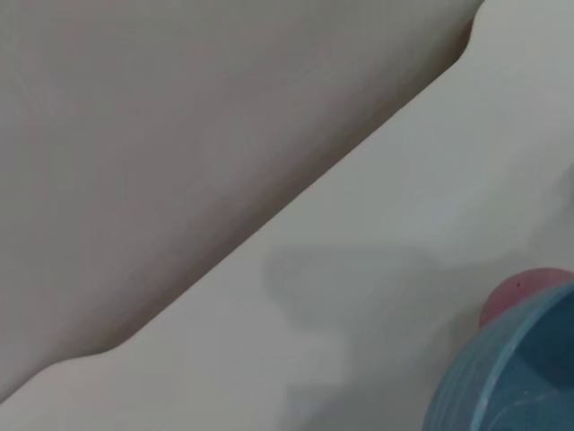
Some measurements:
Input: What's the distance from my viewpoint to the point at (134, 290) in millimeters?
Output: Approx. 377 mm
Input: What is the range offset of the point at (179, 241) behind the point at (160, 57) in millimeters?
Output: Approx. 108 mm
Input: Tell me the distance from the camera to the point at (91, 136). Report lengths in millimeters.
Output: Approx. 270 mm
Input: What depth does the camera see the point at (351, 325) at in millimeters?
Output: Approx. 328 mm
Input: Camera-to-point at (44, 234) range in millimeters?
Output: Approx. 293 mm
